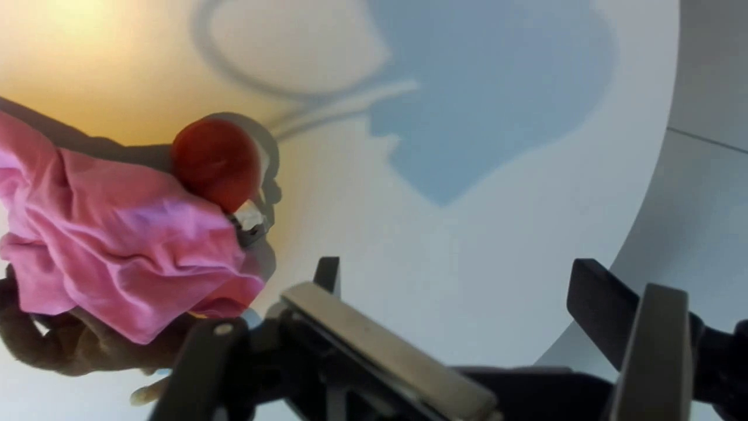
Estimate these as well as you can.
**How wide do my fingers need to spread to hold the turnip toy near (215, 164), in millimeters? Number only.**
78

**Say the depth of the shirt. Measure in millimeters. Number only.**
346

